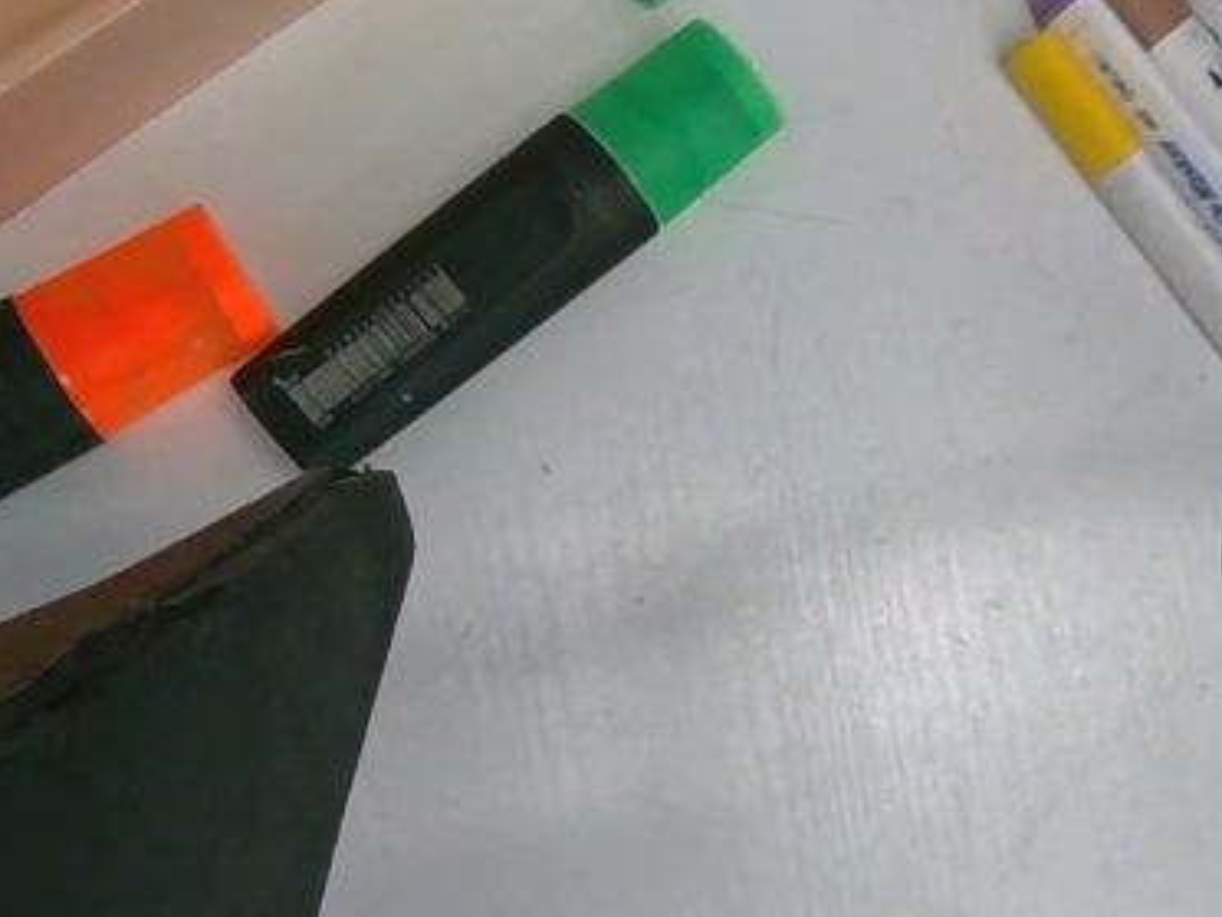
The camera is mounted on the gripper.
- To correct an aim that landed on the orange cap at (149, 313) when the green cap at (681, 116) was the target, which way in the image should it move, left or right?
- right
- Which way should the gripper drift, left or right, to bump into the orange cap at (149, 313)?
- left
